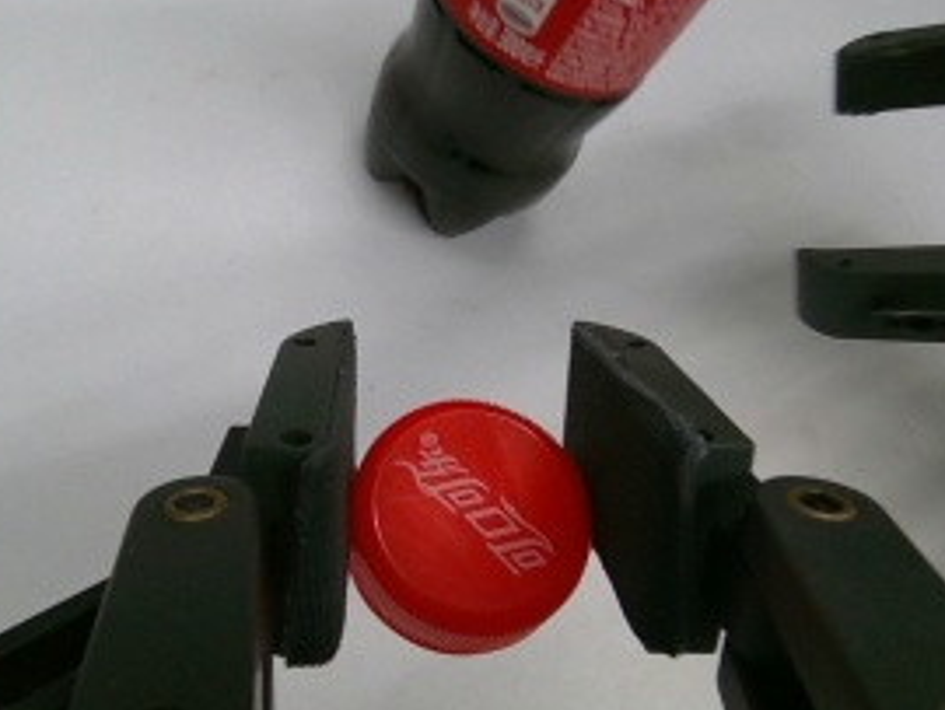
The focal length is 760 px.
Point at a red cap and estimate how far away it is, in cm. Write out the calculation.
Position in the image: (467, 487)
Edges: (472, 403), (472, 652)
Apparent size = 652 - 403 = 249 px
Real size ≈ 3.0 cm
Distance = focal length × real size / apparent size = 760 × 3.0 / 249 = 9.2 cm
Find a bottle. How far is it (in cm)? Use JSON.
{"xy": [537, 40], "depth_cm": 16.4}
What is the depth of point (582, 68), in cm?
16.9
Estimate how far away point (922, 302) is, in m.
0.173
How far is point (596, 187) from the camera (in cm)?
26.0
